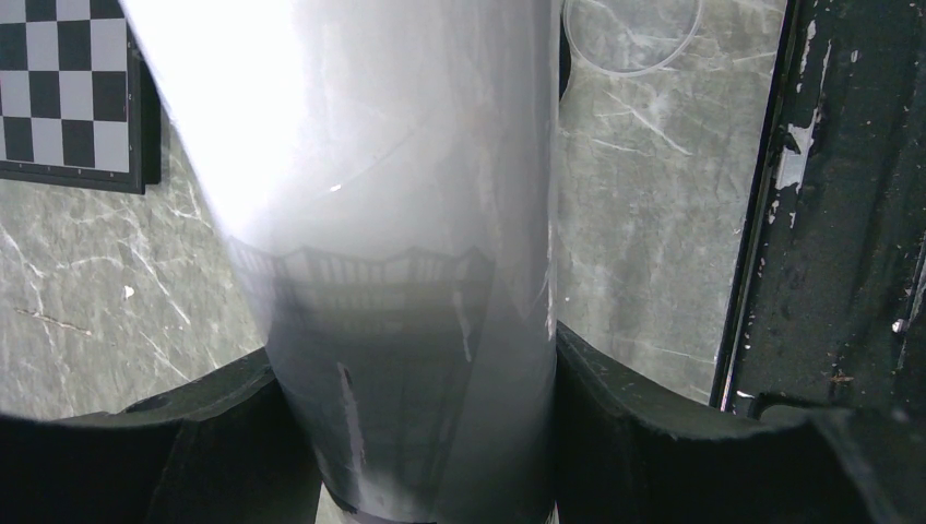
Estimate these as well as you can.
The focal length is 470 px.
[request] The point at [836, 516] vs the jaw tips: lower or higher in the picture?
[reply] lower
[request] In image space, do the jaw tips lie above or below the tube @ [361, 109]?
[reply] below
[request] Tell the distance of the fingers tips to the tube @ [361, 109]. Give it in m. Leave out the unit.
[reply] 0.096
